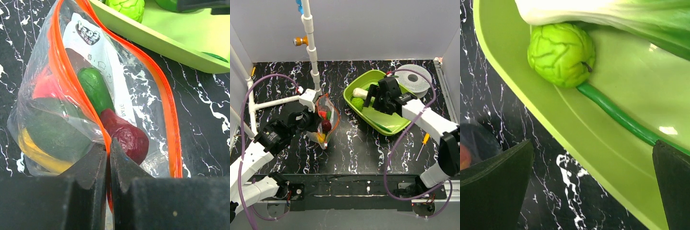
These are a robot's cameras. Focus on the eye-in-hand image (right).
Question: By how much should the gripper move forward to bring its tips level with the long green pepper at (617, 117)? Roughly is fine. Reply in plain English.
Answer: 7 centimetres or so.

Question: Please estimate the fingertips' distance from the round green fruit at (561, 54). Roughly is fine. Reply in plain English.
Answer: Close to 9 centimetres.

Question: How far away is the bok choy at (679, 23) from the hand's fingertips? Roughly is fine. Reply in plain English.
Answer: About 11 centimetres from the bok choy at (679, 23).

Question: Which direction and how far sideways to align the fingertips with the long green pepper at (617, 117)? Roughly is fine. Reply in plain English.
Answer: It's 3 centimetres to the right.

